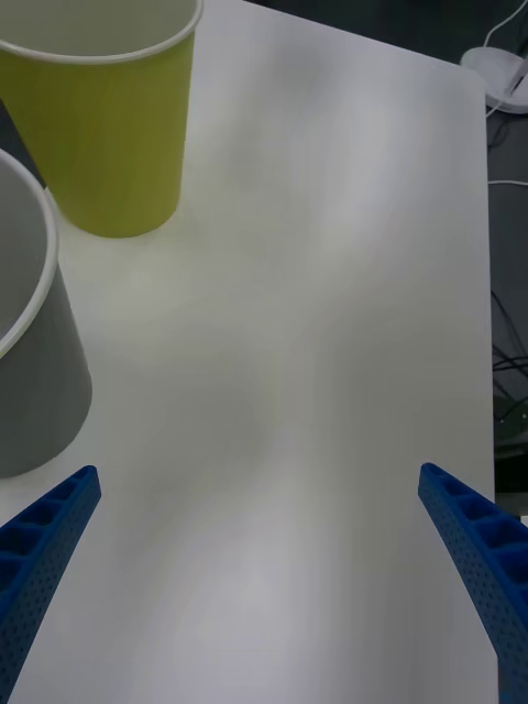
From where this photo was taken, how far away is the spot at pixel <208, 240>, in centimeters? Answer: roughly 55.0 cm
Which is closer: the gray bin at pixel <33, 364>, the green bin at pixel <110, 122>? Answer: the gray bin
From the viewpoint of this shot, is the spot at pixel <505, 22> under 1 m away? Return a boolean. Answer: false
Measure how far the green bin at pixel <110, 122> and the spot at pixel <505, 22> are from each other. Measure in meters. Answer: roughly 2.994 m
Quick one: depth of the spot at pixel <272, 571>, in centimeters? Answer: roughly 39.7 cm
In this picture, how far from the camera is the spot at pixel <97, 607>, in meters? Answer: roughly 0.366 m
